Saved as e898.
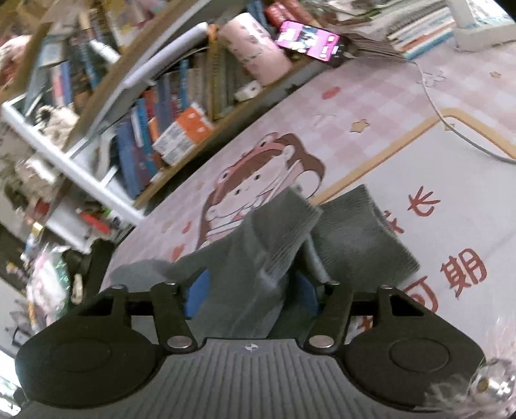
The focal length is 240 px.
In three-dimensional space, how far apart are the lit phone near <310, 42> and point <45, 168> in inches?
~31.6 inches
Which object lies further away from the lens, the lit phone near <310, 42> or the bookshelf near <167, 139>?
The bookshelf
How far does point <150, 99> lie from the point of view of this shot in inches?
~21.0 inches
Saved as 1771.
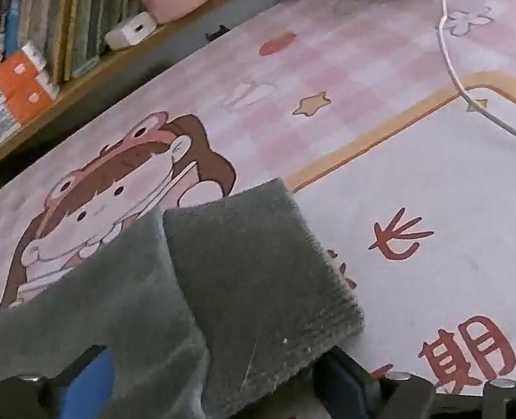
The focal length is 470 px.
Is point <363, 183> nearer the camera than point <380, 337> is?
No
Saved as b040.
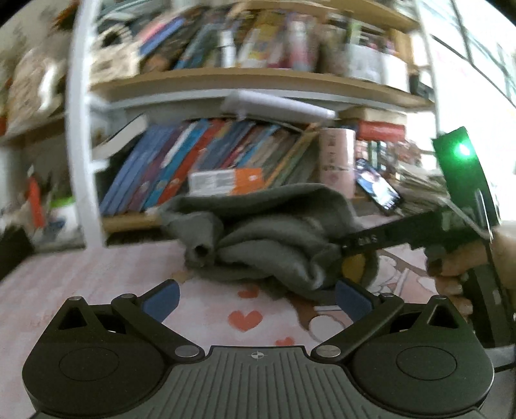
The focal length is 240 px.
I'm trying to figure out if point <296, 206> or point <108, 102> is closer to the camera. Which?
Point <296, 206>
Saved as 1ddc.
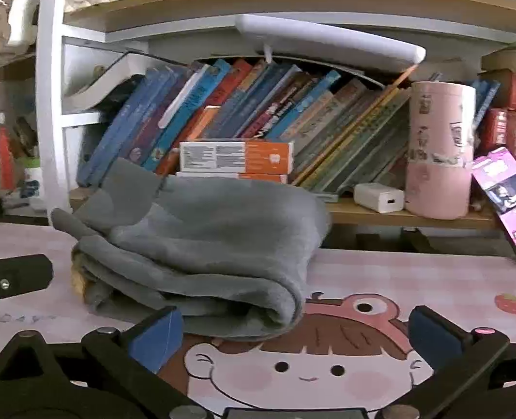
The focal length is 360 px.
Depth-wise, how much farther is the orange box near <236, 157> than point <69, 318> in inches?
~7.1 inches
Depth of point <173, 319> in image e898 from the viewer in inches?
~2.6 inches
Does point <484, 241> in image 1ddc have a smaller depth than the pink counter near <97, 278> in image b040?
No
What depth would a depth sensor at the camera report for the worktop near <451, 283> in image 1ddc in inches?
~12.7 inches
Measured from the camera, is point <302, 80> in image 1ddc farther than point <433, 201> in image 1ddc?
Yes
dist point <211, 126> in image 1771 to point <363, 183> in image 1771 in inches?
~6.4 inches
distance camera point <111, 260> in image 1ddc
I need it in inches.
~10.0 inches
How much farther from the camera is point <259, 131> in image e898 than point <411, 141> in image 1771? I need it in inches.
8.4 inches
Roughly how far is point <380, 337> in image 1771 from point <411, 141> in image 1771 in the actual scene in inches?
~4.4 inches
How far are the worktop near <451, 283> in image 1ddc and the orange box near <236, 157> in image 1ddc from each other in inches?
~11.7 inches
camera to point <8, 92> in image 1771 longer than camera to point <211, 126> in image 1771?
Yes
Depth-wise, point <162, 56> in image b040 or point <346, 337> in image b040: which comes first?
Point <346, 337> in image b040
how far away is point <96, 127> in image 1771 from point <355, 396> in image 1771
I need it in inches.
~18.7 inches
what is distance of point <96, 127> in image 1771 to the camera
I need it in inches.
~20.1 inches
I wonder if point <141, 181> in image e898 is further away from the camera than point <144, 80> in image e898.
Yes
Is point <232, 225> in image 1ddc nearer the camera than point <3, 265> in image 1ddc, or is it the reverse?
Point <3, 265> in image 1ddc
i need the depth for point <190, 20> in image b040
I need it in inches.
~15.4 inches
